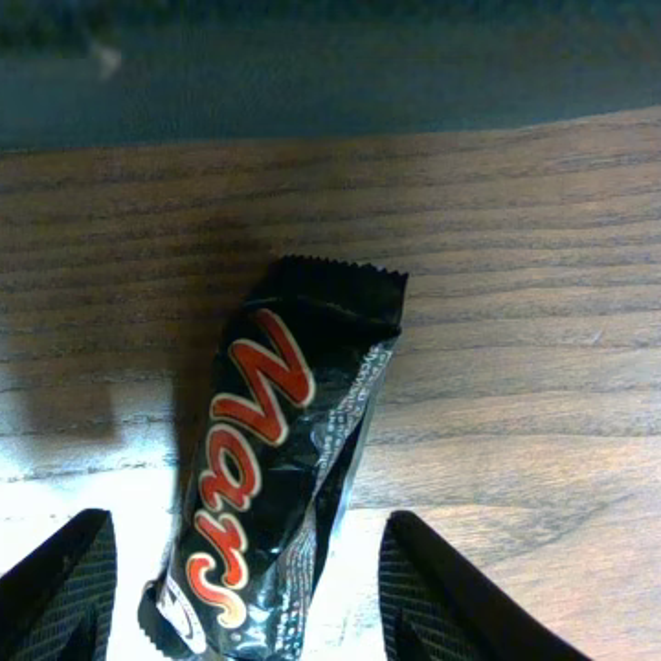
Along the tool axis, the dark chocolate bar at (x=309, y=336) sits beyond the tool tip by 0.3 in.
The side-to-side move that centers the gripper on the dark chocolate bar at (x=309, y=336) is 0.4 in right.
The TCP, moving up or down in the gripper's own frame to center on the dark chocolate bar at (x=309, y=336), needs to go 1.3 in up.
